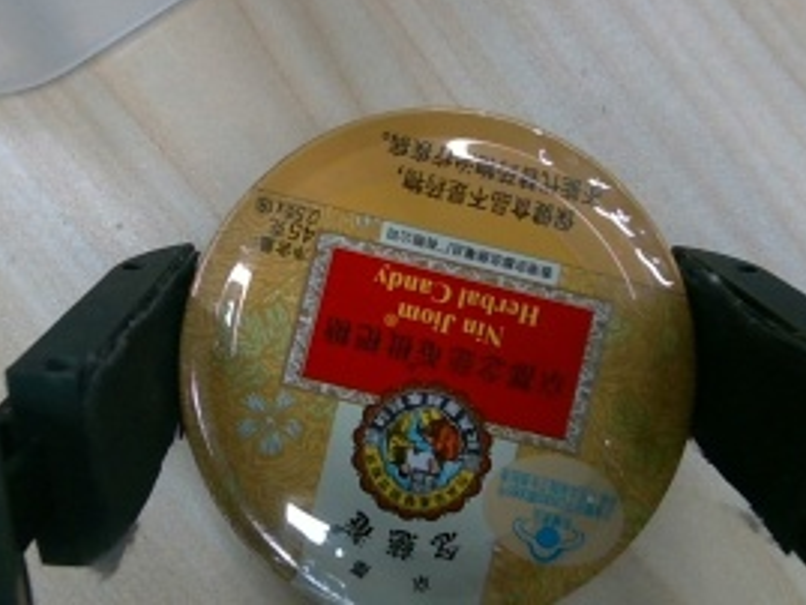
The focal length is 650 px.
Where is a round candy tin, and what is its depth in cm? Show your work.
Location: (438, 339)
Opposite edges: (184, 356), (690, 356)
Size in pixels = 690 - 184 = 506 px
True size ≈ 6.0 cm
Distance = focal length · true size / size in pixels = 650 · 6.0 / 506 = 7.7 cm
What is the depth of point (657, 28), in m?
0.112
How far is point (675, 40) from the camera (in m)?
0.113
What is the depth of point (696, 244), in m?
0.111
